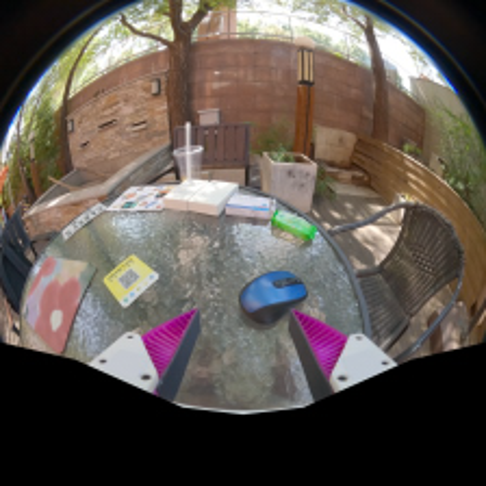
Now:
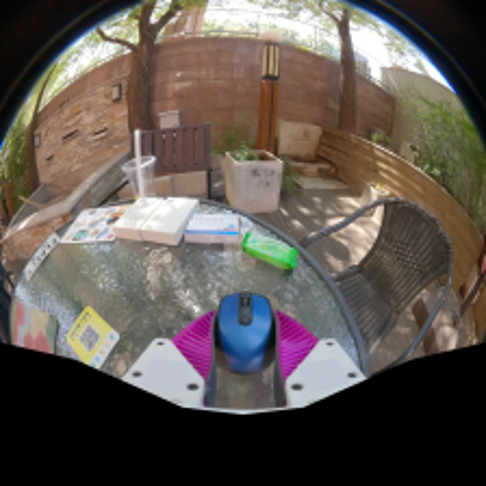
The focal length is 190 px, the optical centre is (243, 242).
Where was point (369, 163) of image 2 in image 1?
[400, 174]
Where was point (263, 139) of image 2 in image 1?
[300, 143]
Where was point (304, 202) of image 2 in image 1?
[336, 207]
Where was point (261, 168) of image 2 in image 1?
[296, 169]
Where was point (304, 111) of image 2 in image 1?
[340, 118]
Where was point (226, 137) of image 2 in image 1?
[265, 138]
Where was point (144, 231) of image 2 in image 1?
[191, 202]
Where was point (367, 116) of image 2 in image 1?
[400, 126]
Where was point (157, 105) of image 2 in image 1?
[196, 102]
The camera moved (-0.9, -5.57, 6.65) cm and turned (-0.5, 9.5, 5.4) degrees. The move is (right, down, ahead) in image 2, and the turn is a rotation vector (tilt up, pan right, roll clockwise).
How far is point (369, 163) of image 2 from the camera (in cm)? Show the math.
Same point in image 1: (400, 174)
Lens distortion: too large to triangulate
Estimated depth: about 194.9 cm
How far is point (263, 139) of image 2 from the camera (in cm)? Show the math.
Same point in image 1: (300, 143)
Lens distortion: too large to triangulate
Estimated depth: about 181.5 cm
